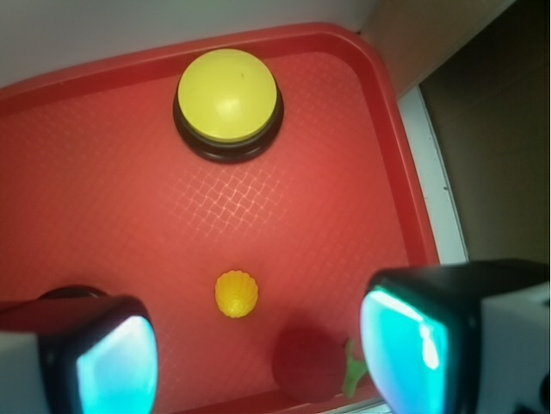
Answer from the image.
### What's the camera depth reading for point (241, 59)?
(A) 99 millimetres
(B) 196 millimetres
(B) 196 millimetres

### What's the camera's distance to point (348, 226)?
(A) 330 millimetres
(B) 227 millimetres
(B) 227 millimetres

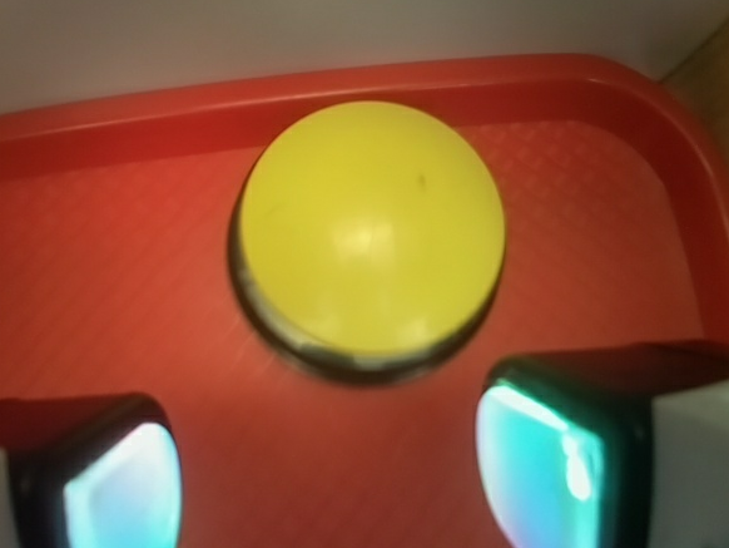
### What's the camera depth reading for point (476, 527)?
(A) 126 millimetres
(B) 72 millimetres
(A) 126 millimetres

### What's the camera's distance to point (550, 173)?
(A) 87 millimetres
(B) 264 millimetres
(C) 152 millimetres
(C) 152 millimetres

